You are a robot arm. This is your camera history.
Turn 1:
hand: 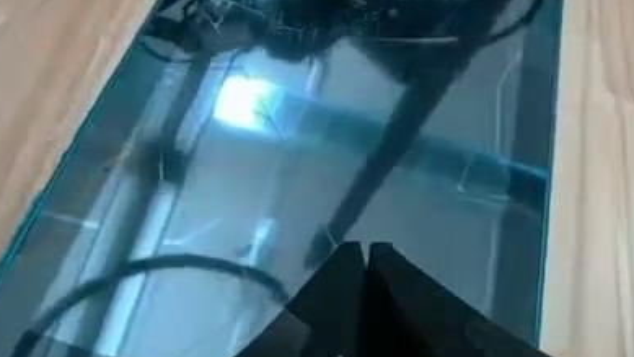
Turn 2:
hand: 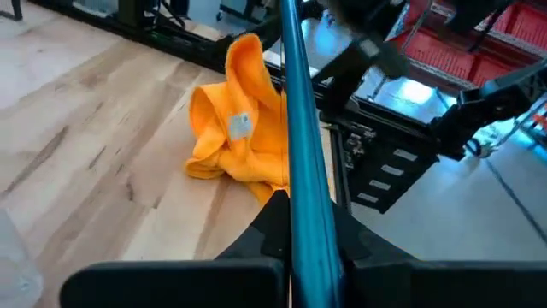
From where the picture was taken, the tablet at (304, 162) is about 0.082 m away.
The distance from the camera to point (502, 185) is 2.101 m.
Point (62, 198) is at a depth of 0.230 m.
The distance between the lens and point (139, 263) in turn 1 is 0.109 m.
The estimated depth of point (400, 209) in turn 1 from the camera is 0.126 m.
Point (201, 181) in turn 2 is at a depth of 0.291 m.
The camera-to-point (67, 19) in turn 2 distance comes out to 0.455 m.
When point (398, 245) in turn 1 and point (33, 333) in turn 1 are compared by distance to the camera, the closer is point (33, 333) in turn 1.
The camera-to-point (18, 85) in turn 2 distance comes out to 0.311 m.
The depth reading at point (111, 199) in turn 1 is 0.114 m.
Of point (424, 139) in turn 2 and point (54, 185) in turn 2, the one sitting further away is point (424, 139) in turn 2.
